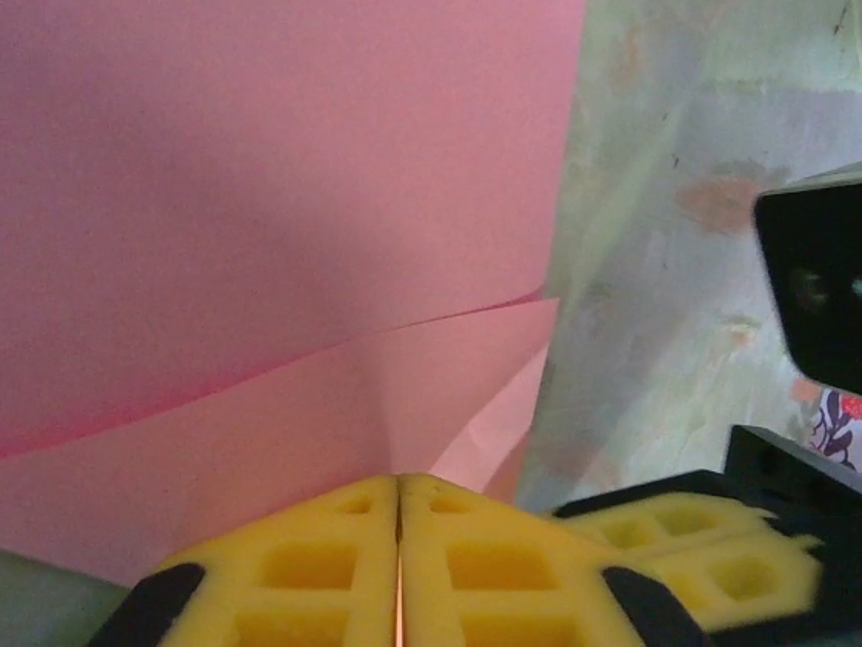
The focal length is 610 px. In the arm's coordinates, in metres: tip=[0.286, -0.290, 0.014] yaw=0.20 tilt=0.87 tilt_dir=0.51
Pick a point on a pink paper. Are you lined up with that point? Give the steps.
Pink paper: pixel (103, 504)
Spot straight below the gripper: (393, 462)
Error right in the image: about -0.043 m
Error up in the image: about 0.015 m (as if seen from straight overhead; perspective puts the point's pixel below the landing spot)
Image right, in the arm's axes = (cos(yaw), sin(yaw)) = (cos(0.20), sin(0.20)) = (0.980, 0.199)
Image up, in the arm's axes = (-sin(yaw), cos(yaw)) = (-0.199, 0.980)
Move = error right * image right + error up * image up = -0.043 * (0.980, 0.199) + 0.015 * (-0.199, 0.980) = (-0.045, 0.006) m
Target = tip + move = (0.286, -0.290) + (-0.045, 0.006) = (0.241, -0.284) m
Length of the move = sqrt((-0.045)^2 + 0.006^2) = 0.045 m
Lined up (within 0.02 m)? 0.045 >= 0.02, so no
